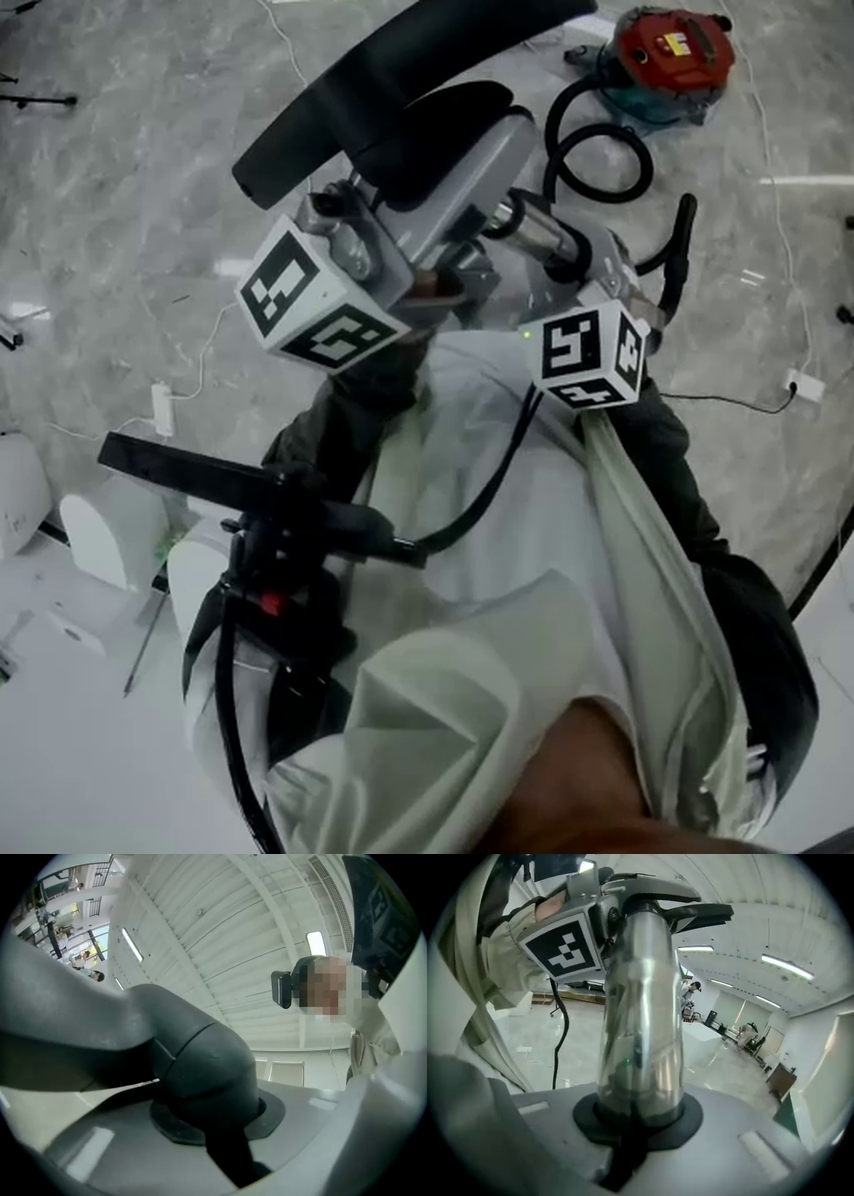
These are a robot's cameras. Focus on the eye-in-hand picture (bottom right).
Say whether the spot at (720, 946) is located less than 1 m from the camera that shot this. no
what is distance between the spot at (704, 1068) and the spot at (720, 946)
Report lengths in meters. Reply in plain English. ~3.12 m
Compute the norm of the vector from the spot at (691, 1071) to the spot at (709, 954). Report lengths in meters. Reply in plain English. Best guess: 3.64 m.
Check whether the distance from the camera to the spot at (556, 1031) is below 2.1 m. yes
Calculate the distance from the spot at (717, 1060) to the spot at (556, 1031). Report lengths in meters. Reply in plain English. About 3.38 m apart.
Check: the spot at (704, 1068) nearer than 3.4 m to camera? yes
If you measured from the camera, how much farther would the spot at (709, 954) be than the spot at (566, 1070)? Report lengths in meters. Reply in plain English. Around 1.71 m deeper.
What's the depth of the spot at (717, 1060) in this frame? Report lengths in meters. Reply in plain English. About 2.06 m from the camera.
